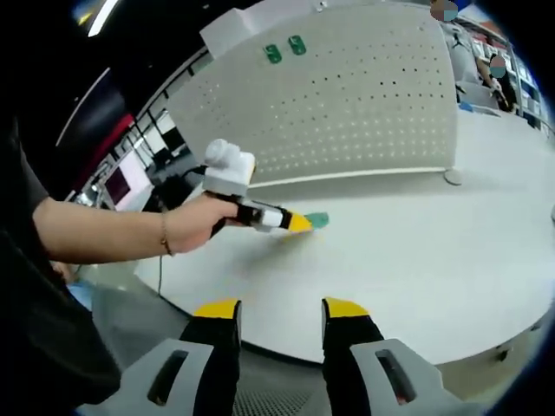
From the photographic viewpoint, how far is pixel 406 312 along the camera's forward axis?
16.6cm

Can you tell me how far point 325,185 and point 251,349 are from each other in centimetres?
36.8

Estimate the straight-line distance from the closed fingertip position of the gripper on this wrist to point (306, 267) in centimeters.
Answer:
15.9

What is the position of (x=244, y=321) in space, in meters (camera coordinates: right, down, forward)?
(-0.055, 0.163, 0.244)

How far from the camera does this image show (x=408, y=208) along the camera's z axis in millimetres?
276

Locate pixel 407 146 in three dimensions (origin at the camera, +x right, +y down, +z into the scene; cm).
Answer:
(26.7, -14.5, 30.3)

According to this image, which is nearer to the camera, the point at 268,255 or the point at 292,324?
the point at 292,324

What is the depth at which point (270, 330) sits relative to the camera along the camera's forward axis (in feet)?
0.723

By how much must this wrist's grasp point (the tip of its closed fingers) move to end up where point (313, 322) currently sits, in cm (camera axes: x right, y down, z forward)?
(3.2, 8.8, 8.2)

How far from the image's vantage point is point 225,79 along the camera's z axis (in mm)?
320

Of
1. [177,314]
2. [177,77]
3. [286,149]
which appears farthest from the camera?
[177,77]

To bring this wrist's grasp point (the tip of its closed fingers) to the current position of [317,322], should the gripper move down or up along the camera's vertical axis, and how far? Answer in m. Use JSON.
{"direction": "down", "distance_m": 0.087}

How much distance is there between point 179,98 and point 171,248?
16.83 inches

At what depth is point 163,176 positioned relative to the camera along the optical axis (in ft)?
7.993

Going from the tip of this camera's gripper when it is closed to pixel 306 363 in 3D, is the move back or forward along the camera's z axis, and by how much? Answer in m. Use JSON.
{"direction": "forward", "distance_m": 0.047}

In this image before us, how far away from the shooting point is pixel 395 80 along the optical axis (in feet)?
0.716

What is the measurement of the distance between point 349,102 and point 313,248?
0.934 feet

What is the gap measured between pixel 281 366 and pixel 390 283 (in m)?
0.184

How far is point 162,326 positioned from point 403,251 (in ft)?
1.558

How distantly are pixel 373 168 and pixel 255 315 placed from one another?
382mm

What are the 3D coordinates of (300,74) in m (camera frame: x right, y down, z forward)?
(0.038, -0.270, 0.279)

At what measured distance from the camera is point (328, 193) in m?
0.393

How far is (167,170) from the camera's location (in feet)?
7.661

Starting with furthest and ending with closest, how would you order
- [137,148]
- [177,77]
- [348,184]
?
[137,148] → [177,77] → [348,184]

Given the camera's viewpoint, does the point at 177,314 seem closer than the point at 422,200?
No

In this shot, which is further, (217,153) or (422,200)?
(422,200)

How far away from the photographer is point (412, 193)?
0.295 m
